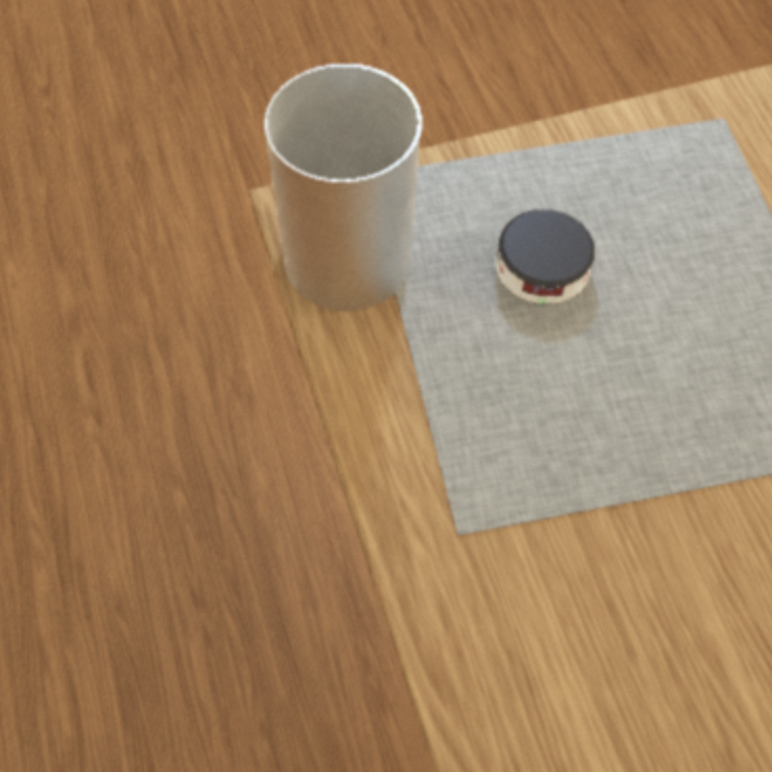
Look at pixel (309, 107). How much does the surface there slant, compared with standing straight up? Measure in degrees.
About 0 degrees
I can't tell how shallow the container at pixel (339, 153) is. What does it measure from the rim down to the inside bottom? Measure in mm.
About 172 millimeters
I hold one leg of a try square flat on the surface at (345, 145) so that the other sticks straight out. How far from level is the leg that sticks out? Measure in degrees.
About 1 degree
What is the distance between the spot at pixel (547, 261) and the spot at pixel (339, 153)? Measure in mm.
About 206 millimeters
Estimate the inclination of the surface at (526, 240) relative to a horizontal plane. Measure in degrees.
About 0 degrees
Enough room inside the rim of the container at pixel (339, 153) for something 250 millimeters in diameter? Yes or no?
No
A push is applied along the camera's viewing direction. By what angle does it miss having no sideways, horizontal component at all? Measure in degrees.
About 29 degrees
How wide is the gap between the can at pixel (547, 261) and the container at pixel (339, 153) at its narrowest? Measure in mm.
About 76 millimeters
